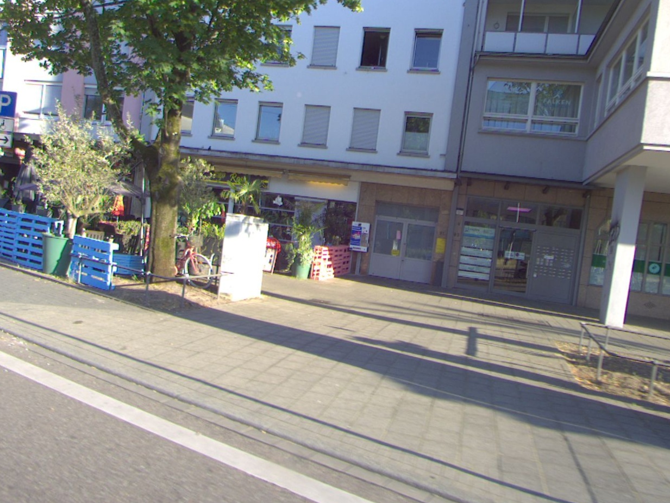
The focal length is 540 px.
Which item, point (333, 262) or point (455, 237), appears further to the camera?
point (455, 237)

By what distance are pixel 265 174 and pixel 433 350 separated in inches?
552

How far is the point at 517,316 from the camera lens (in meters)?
13.8

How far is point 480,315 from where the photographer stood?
1318 cm

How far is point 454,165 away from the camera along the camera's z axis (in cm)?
1912

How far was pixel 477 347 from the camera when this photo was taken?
8.66 meters

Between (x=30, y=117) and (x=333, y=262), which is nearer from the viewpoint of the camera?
(x=333, y=262)

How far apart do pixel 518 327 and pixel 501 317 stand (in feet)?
5.27

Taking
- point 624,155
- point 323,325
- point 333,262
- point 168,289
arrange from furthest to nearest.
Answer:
point 333,262
point 624,155
point 168,289
point 323,325

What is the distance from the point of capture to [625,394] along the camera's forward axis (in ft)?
22.5

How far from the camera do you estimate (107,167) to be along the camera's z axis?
10.1 meters

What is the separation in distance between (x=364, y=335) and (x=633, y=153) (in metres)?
8.15

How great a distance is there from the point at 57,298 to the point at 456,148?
1439cm

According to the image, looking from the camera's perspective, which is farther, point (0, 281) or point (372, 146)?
point (372, 146)

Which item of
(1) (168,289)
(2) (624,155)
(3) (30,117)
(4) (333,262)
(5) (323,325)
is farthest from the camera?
(3) (30,117)

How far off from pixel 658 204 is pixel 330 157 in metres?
11.3

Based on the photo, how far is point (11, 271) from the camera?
10.4m

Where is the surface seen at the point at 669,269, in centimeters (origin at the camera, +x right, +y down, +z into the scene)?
(1087, 57, 1751)

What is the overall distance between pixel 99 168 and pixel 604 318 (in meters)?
12.6

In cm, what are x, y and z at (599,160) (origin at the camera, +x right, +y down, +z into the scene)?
(773, -256, 1568)

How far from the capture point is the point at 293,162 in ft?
63.8

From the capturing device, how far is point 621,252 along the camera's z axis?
1376 centimetres

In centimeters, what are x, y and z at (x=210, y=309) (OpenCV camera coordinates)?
(-211, 95, 909)
